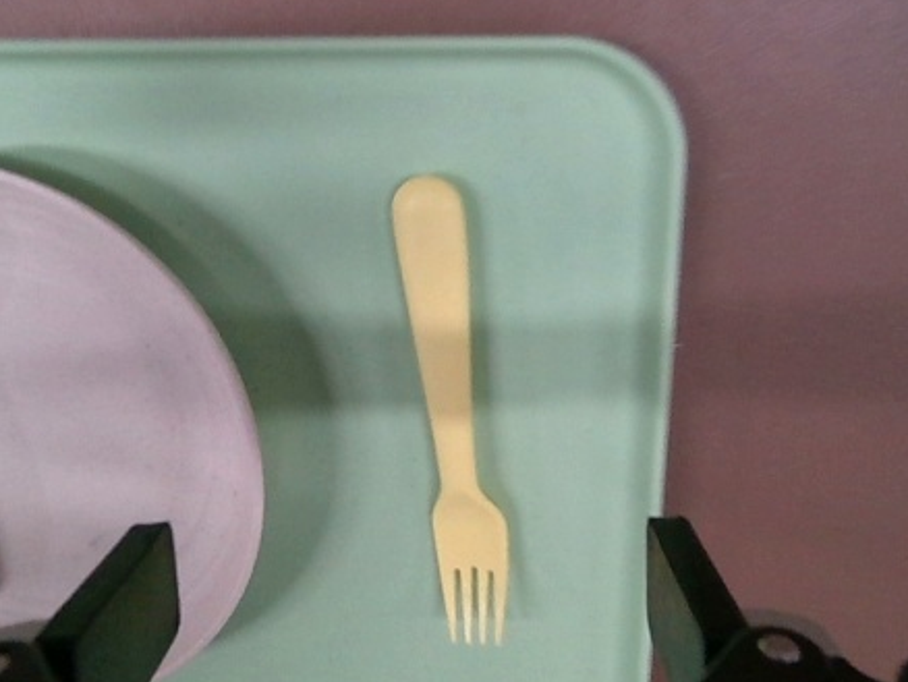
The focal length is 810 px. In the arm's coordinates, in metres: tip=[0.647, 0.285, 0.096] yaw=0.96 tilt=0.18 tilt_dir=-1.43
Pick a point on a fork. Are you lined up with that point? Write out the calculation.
Fork: at (444, 382)
Going straight down, the gripper lands at: (468, 355)
Offset right in the image: about -0.008 m
Offset up in the image: about -0.009 m
Image right, in the arm's axes = (cos(yaw), sin(yaw)) = (cos(0.96), sin(0.96)) = (0.574, 0.819)
Image up, in the arm's axes = (-sin(yaw), cos(yaw)) = (-0.819, 0.574)
Move = offset right * image right + offset up * image up = -0.008 * (0.574, 0.819) + (-0.009) * (-0.819, 0.574) = (0.003, -0.012) m
Target = tip + move = (0.647, 0.285) + (0.003, -0.012) = (0.650, 0.273) m
Length of the move = sqrt(0.003^2 + (-0.012)^2) = 0.012 m
Lined up (within 0.02 m)? 0.012 < 0.02, so yes
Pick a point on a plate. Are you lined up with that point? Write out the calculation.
Plate: at (67, 425)
Going straight down, the gripper lands at: (468, 355)
Offset right in the image: about -0.142 m
Offset up in the image: about -0.031 m
Image right, in the arm's axes = (cos(yaw), sin(yaw)) = (cos(0.96), sin(0.96)) = (0.574, 0.819)
Image up, in the arm's axes = (-sin(yaw), cos(yaw)) = (-0.819, 0.574)
Move = offset right * image right + offset up * image up = -0.142 * (0.574, 0.819) + (-0.031) * (-0.819, 0.574) = (-0.056, -0.134) m
Target = tip + move = (0.647, 0.285) + (-0.056, -0.134) = (0.591, 0.151) m
Length of the move = sqrt((-0.056)^2 + (-0.134)^2) = 0.145 m
Lined up (within 0.02 m)? 0.145 >= 0.02, so no
